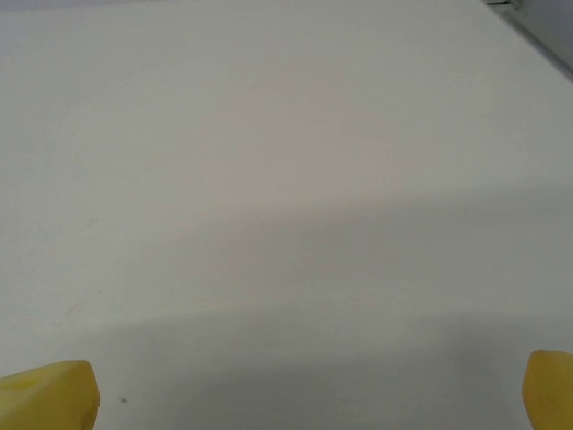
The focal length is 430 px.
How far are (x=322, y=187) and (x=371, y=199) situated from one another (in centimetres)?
2.5

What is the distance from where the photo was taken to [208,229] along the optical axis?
19.4cm

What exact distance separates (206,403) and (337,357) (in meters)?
0.047

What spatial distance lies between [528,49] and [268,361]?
283mm

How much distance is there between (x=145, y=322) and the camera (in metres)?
0.164

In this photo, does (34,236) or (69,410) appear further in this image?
(34,236)

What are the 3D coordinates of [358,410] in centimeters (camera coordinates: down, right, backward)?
(6.4, 2.3, -13.9)

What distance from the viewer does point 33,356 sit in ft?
0.514

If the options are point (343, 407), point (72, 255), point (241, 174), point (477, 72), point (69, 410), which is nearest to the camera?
point (69, 410)

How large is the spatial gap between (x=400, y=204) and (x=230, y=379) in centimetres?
10.9

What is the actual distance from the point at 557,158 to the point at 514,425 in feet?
0.476

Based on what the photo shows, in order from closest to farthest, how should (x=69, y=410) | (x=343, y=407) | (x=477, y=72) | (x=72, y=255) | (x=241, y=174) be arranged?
(x=69, y=410) → (x=343, y=407) → (x=72, y=255) → (x=241, y=174) → (x=477, y=72)

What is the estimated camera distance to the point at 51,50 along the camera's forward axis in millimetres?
314

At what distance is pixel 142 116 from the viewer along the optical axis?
0.254 metres

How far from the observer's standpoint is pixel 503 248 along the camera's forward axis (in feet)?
0.589

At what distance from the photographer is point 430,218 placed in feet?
0.634

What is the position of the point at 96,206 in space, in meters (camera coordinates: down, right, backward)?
(-0.004, -0.090, -0.206)

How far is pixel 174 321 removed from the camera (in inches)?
6.46

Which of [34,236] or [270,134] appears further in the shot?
[270,134]

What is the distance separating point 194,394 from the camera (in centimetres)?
14.5

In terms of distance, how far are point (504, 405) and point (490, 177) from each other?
0.112 m

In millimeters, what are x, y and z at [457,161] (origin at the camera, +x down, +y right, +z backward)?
(-28, 89, -218)

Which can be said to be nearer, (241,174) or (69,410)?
(69,410)
